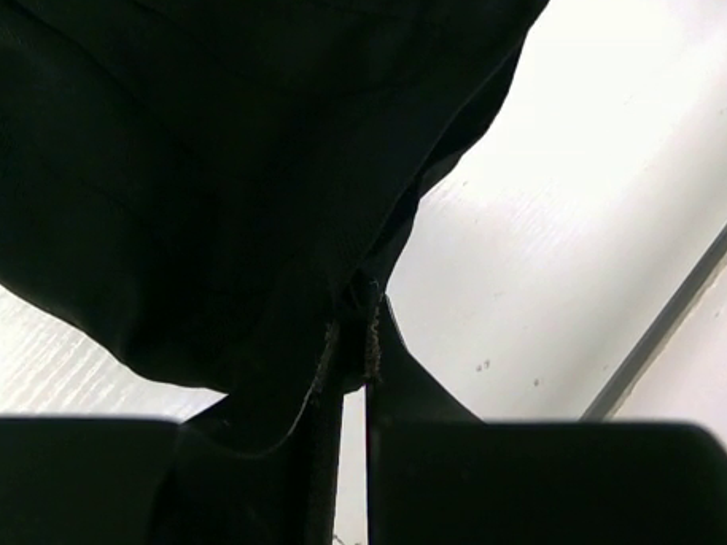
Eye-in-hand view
- I want to know how far pixel x=218, y=57 is from the camera. [cm] No need to be exact.
= 25
- Tell me the distance from the viewpoint to pixel x=185, y=412. [cm] No need to be exact.
= 28
- Need to know if pixel x=333, y=347 is further from the camera than pixel x=500, y=331.
= no
- I'd like to know the distance between pixel x=199, y=124 and pixel x=333, y=347. [cm] No need to be exact.
= 18
- Is pixel x=474, y=329 at a shallower depth than pixel x=199, y=124?
= no
- From where this photo was taken, how far away is pixel x=183, y=116, in cm? No need to be exact.
= 25
